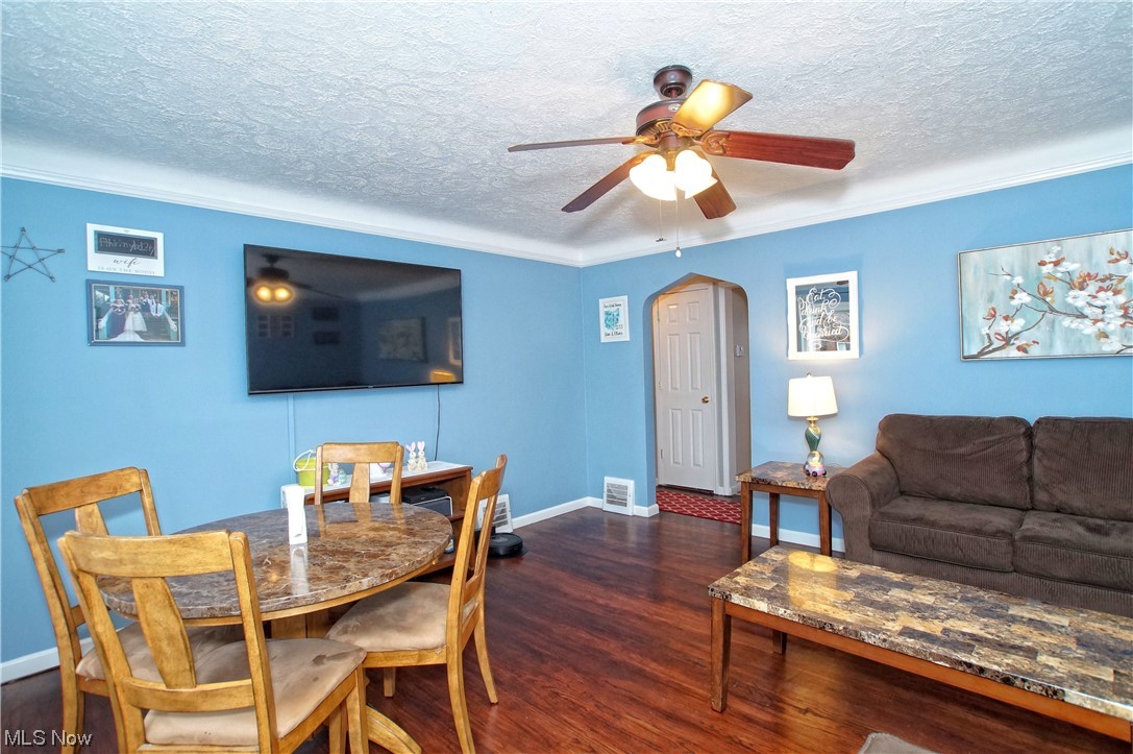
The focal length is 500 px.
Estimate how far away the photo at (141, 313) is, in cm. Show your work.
Opposite edges: (89, 312), (183, 313)
Physical size ≈ 45.9 cm
Size in pixels = sqrt((183 - 89)^2 + (313 - 312)^2) = 94 px
Depth = focal length * physical size / size in pixels = 500 * 45.9 / 94 = 244.1 cm
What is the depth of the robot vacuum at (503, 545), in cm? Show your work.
Opposite edges: (488, 545), (524, 546)
Physical size ≈ 25.0 cm
Size in pixels = sqrt((524 - 488)^2 + (546 - 545)^2) = 36 px
Depth = focal length * physical size / size in pixels = 500 * 25.0 / 36 = 347.2 cm
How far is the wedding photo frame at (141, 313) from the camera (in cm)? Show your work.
Opposite edges: (89, 312), (183, 313)
Physical size ≈ 46.1 cm
Size in pixels = sqrt((183 - 89)^2 + (313 - 312)^2) = 94 px
Depth = focal length * physical size / size in pixels = 500 * 46.1 / 94 = 245.2 cm
